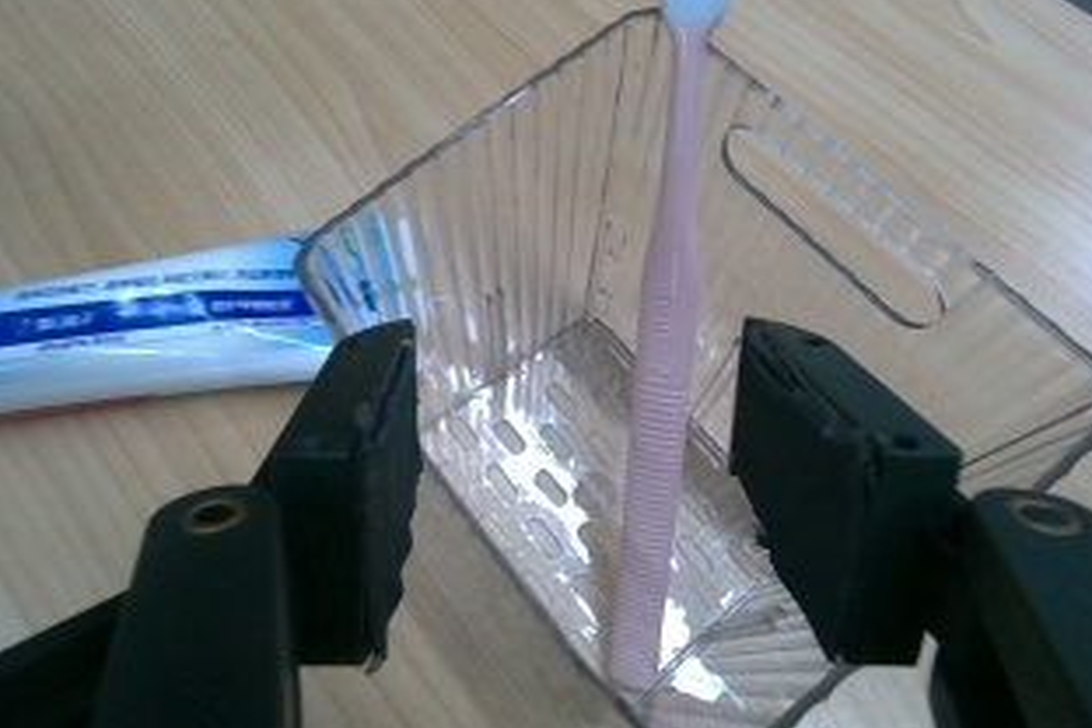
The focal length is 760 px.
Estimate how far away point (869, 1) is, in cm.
32.2
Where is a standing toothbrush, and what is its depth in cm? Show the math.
Position in the image: (666, 351)
Endpoints: (643, 299), (699, 304)
Apparent size = √((699 − 643)² + (304 − 299)²) = 56 px
Physical size ≈ 1.2 cm
Distance = focal length × physical size / apparent size = 760 × 1.2 / 56 = 16.3 cm
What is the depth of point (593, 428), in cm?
23.5
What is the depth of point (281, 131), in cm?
28.8
